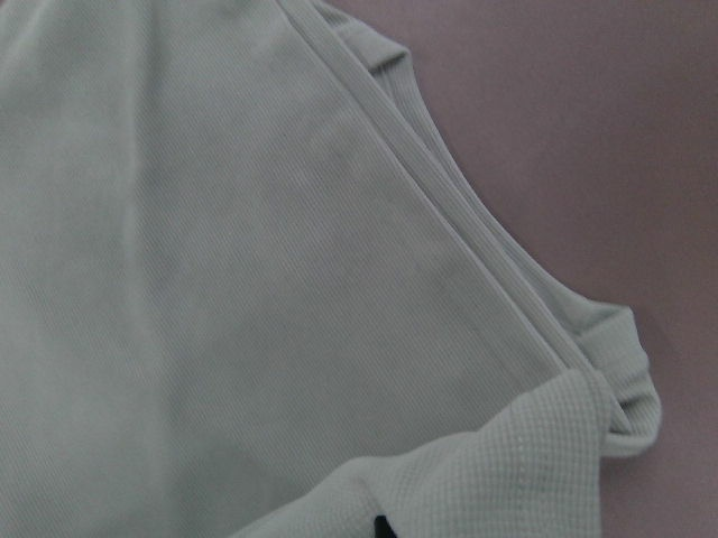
[INFO] pixel (85, 276) z distance from camera: 290 mm
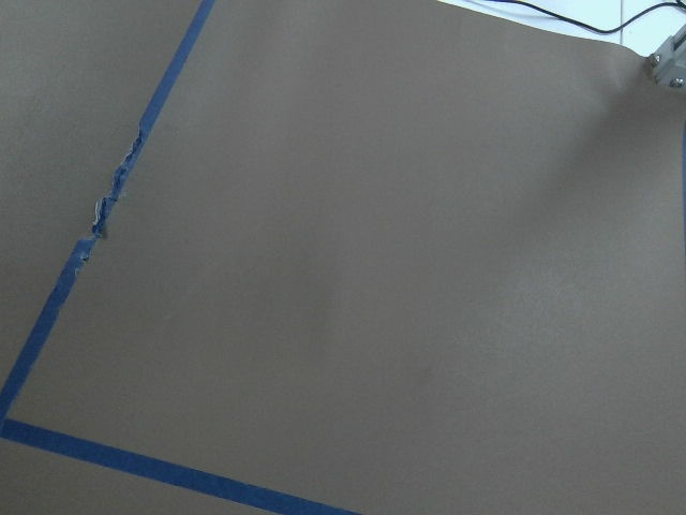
[INFO] pixel (491, 477) z distance from camera: 280 mm
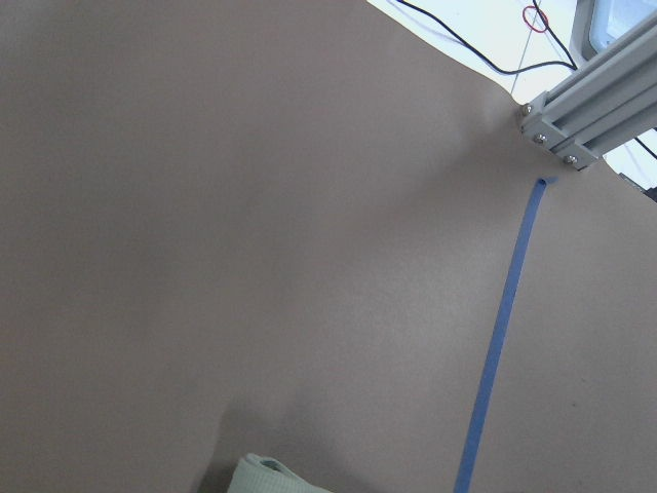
[INFO] pixel (632, 318) z distance from camera: 384 mm
